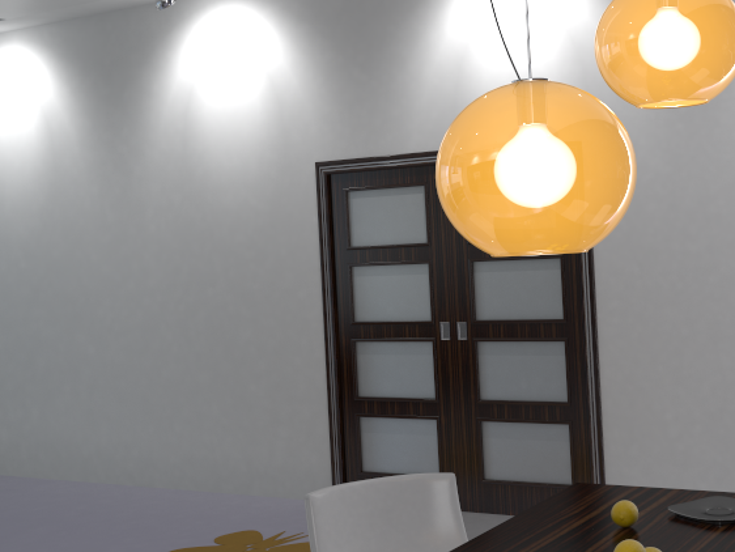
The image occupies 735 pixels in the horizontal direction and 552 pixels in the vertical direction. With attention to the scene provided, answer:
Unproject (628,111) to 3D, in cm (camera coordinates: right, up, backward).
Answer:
(136, 85, -594)

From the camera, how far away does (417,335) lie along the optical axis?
673 centimetres

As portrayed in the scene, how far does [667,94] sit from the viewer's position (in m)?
2.65

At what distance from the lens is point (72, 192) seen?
8151 millimetres

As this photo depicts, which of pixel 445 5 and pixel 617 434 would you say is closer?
pixel 617 434

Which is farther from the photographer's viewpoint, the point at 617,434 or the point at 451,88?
the point at 451,88

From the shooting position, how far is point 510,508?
21.2 feet

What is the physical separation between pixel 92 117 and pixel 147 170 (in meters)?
0.62

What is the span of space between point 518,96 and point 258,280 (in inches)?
215

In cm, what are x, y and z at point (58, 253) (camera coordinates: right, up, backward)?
(-216, 16, -826)

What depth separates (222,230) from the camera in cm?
745

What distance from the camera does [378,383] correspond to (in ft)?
22.7

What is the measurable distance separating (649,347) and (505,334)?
84cm

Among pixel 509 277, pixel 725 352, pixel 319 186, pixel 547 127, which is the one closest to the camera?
pixel 547 127

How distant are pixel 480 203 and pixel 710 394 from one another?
4.21 metres

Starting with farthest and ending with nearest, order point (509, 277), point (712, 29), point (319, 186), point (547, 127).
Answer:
point (319, 186) → point (509, 277) → point (712, 29) → point (547, 127)

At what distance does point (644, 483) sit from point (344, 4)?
10.6 feet

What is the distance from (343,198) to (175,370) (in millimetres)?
1731

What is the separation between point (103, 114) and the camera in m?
7.96

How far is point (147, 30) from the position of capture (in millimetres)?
7707

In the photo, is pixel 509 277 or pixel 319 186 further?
pixel 319 186

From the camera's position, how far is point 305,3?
701cm

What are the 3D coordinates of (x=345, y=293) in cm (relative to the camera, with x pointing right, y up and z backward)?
(-13, -11, -699)
